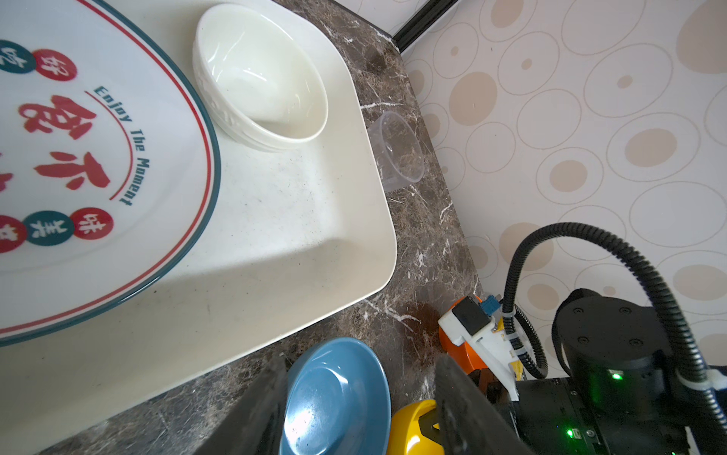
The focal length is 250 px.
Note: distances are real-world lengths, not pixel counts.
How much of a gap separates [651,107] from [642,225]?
0.18m

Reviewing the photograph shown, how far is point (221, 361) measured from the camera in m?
0.13

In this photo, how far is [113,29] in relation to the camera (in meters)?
0.17

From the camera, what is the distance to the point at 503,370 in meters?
0.24

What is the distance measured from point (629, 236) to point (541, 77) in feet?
1.06

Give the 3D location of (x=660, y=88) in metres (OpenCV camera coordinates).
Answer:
(0.481, -0.208, 0.410)

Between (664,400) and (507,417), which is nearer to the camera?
(664,400)

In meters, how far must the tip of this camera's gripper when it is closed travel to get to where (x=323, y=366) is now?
0.16

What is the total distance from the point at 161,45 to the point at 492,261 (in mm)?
672

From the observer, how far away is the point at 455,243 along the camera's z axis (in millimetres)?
540

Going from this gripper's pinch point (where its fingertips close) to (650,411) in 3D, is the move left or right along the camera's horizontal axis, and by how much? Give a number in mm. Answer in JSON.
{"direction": "right", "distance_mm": 180}

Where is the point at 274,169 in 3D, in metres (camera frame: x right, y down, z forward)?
(-0.091, -0.057, 0.268)

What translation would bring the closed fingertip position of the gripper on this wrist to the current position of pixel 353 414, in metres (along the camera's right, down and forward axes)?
(-0.007, 0.116, 0.150)

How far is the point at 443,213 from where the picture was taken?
537 mm

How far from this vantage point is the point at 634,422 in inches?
6.41

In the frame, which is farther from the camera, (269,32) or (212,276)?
(269,32)

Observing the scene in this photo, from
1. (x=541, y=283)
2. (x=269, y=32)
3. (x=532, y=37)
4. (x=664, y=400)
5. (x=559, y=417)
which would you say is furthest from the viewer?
(x=541, y=283)

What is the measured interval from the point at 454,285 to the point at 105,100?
0.51 meters

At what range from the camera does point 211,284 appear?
0.20 m

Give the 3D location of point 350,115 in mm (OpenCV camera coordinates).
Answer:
(-11, -113, 279)

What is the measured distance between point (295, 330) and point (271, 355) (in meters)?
0.09

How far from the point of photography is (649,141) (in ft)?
1.41

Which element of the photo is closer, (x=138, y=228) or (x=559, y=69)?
(x=138, y=228)

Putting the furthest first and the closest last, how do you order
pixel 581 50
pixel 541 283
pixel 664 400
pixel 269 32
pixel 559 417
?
1. pixel 541 283
2. pixel 581 50
3. pixel 269 32
4. pixel 559 417
5. pixel 664 400

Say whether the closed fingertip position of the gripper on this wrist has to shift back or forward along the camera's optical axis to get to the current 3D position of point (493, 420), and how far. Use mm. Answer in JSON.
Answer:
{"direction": "back", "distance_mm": 29}

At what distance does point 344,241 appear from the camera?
303 mm

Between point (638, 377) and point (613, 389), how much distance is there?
0.02 meters
